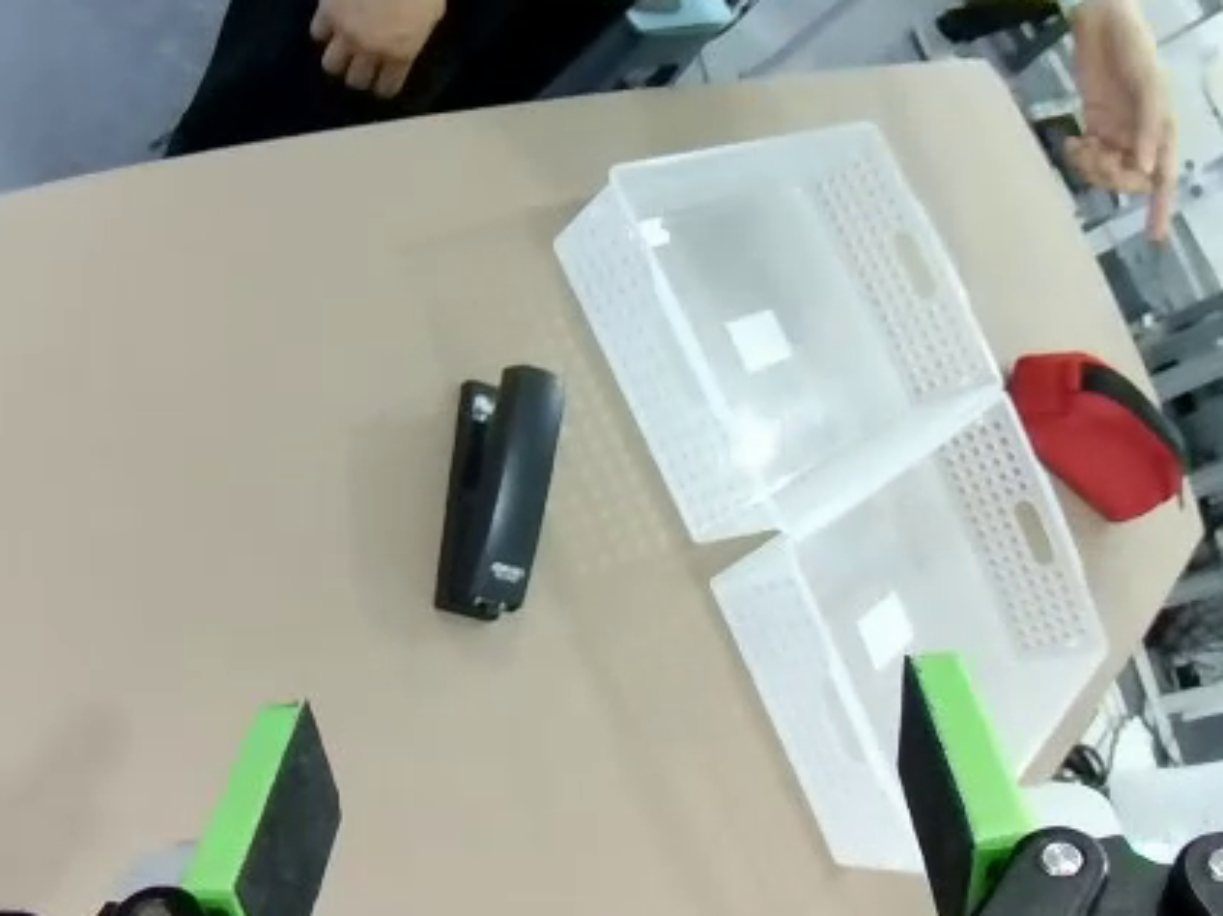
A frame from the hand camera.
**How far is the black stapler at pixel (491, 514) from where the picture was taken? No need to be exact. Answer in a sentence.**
I'd estimate 18 inches.

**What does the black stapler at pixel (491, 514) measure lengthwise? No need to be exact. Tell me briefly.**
Around 5 inches long.

